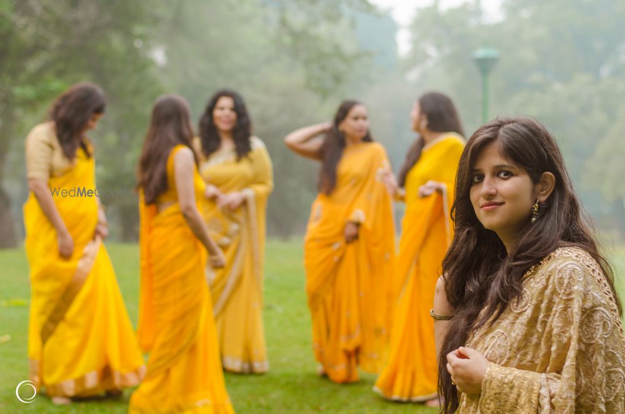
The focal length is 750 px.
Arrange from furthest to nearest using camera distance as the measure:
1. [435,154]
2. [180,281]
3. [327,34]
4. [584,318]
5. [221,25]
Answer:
[327,34] → [221,25] → [435,154] → [180,281] → [584,318]

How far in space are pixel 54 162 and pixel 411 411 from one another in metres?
2.88

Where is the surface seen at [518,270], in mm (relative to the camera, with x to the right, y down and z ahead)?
(558, 172, 2045)

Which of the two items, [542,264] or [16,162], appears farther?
[16,162]

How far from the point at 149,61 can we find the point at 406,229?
13086 mm

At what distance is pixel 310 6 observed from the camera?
20.0m

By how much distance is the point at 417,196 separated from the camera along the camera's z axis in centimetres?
543

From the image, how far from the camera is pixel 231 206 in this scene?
6254 mm

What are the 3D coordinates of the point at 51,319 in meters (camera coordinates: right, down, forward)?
(-1.70, 0.73, 4.92)

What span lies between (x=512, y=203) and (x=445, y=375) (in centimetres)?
56

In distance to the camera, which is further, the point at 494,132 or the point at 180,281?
the point at 180,281

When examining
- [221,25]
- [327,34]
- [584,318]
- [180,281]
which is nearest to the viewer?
[584,318]

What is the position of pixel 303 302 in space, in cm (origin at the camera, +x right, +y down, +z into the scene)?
(-12, 128, 1007)

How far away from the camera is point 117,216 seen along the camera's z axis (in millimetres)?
25719

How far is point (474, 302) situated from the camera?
7.15 ft

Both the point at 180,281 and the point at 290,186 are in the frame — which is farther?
the point at 290,186

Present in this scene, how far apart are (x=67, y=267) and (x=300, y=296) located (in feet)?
19.5

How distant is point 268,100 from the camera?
25.2 m

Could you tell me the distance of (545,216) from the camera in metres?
2.07

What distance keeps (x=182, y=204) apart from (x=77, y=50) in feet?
43.7

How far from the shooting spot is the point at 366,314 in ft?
19.6

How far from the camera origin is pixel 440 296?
7.57 feet

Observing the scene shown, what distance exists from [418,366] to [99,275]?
2296mm
